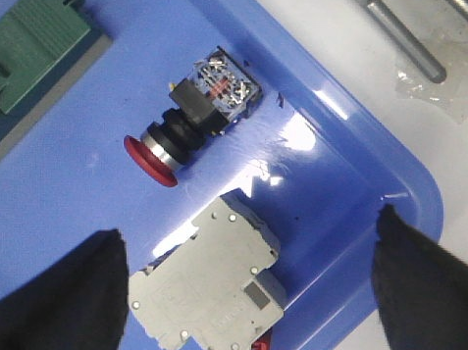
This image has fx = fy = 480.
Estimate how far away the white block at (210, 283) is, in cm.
24.0
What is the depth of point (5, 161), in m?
0.304
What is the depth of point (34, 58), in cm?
26.5
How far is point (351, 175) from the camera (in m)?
0.272
